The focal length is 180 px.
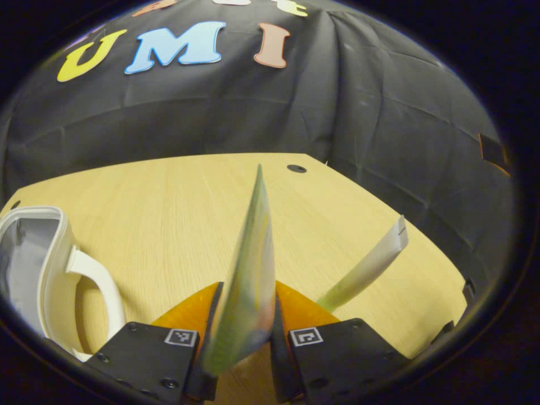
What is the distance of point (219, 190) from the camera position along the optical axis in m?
0.335

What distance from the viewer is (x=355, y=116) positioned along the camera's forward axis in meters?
0.684

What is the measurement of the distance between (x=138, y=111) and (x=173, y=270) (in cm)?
64.8

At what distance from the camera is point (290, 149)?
30.52 inches

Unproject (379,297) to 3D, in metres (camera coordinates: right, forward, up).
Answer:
(0.160, 0.182, -0.146)

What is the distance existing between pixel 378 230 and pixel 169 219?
377mm

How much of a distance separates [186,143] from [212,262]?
0.567 m

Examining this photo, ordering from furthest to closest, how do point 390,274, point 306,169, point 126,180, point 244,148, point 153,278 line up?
1. point 244,148
2. point 306,169
3. point 126,180
4. point 390,274
5. point 153,278

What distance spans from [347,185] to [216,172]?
353 millimetres

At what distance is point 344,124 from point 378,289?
779mm

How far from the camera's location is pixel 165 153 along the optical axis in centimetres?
56.9

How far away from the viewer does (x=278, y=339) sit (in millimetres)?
65

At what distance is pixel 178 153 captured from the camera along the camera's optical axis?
0.590 meters

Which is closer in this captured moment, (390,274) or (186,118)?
(390,274)

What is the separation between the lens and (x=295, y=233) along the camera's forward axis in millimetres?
264

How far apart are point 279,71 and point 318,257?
2.592 ft

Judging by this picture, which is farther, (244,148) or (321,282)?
(244,148)

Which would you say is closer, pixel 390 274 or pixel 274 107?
pixel 390 274

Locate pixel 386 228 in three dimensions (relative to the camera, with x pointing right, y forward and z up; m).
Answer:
(0.247, 0.319, -0.059)

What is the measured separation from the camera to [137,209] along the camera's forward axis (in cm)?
24.4

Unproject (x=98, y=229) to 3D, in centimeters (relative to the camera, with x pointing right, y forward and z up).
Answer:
(-26.7, 18.2, -4.8)

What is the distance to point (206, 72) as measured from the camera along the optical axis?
470 mm

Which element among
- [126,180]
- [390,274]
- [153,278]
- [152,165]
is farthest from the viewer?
[152,165]
